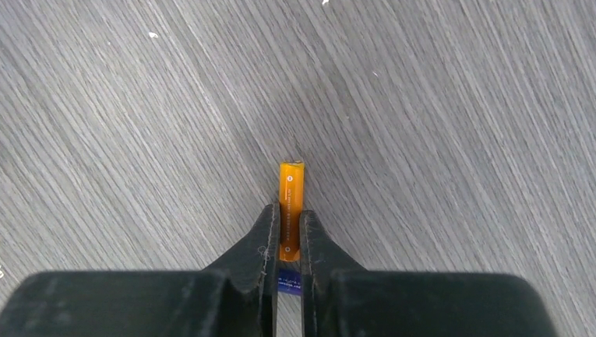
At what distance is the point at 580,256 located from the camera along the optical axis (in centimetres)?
16.1

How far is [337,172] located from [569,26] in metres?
0.119

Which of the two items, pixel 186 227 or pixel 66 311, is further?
pixel 186 227

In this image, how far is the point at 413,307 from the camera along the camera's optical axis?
32mm

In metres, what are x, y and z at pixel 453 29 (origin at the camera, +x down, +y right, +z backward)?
(-0.060, 0.067, -0.145)

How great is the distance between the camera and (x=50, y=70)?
0.140 metres

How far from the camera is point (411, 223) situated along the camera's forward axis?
15.6 cm

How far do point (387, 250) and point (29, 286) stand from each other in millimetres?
144

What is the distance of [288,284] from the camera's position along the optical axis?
9.0 cm

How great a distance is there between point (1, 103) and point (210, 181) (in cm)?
9.3

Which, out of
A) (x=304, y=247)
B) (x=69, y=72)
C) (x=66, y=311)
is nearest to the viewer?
(x=66, y=311)

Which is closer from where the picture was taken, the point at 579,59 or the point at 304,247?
the point at 304,247

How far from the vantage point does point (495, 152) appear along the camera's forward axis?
0.153 meters

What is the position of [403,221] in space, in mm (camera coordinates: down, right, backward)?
(25, 49, -155)

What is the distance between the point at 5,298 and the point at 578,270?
27.3 centimetres

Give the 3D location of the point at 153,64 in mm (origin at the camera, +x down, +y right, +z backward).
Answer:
(-43, -61, -142)

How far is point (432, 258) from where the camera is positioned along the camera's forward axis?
0.158m

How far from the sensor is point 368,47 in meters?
0.144

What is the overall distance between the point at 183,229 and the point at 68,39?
9.2cm

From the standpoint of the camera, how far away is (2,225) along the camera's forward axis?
5.82 inches

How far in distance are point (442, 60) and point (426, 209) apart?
6.7 cm

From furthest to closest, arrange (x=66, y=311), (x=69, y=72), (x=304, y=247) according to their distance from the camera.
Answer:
(x=69, y=72) > (x=304, y=247) > (x=66, y=311)

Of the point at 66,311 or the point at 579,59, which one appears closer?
the point at 66,311
